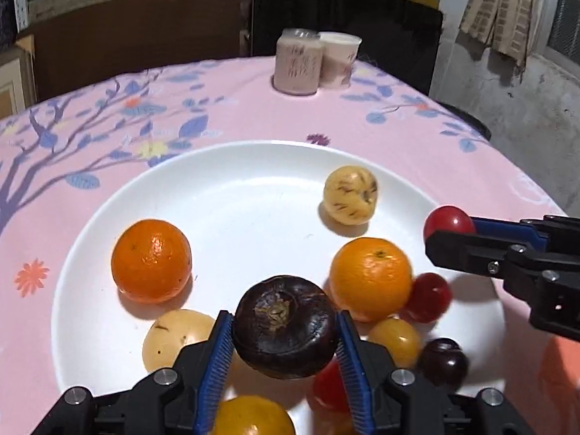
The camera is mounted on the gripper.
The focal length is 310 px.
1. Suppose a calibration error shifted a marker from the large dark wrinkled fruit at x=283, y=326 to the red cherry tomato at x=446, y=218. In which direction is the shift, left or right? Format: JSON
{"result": "right"}
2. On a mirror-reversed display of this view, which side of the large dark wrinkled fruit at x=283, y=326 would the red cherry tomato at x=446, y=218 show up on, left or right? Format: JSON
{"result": "left"}
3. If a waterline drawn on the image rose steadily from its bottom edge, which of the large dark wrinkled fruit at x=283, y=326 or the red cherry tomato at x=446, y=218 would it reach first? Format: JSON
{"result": "the large dark wrinkled fruit"}
